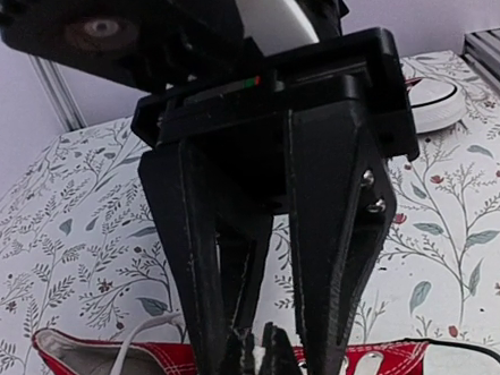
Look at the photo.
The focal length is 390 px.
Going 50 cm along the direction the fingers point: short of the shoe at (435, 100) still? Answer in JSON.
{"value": false}
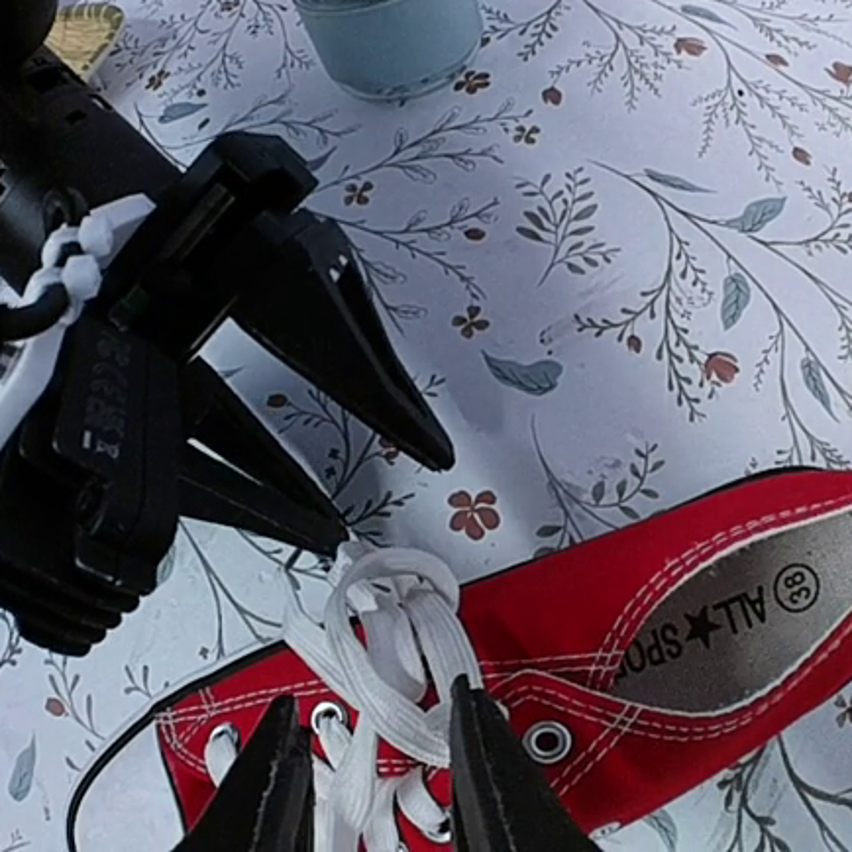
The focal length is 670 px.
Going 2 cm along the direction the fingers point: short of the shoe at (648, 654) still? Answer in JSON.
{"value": true}
